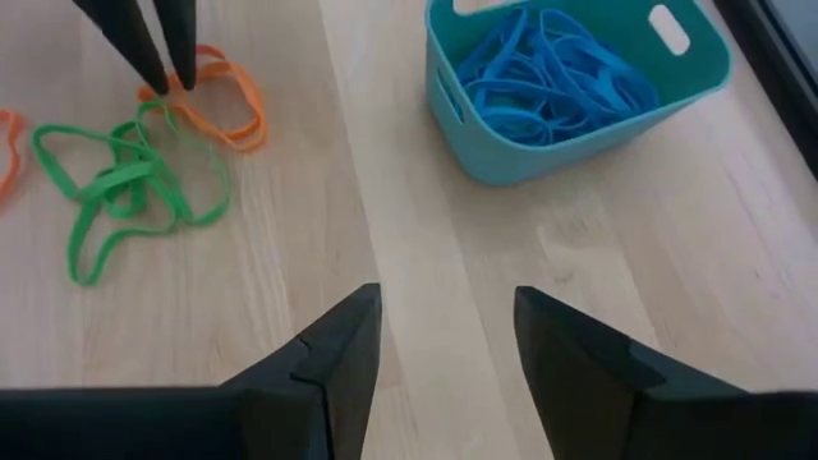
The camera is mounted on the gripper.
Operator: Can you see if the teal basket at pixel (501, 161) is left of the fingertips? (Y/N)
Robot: N
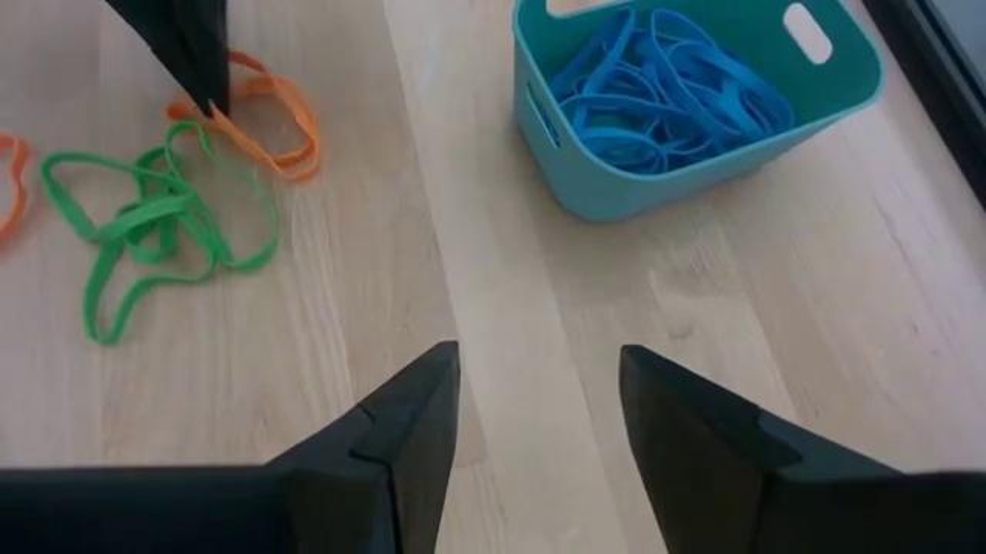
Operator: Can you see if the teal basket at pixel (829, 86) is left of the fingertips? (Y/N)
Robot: N
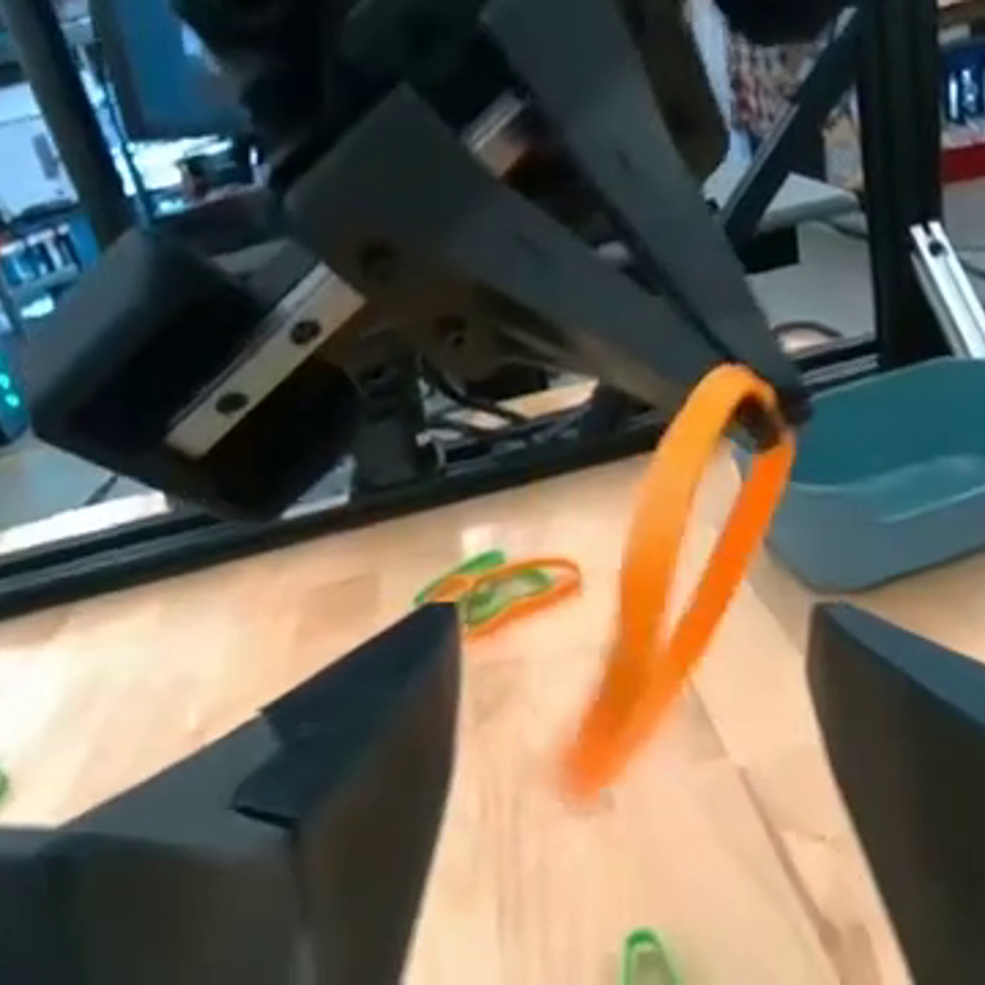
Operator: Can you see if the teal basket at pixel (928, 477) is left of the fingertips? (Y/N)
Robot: N
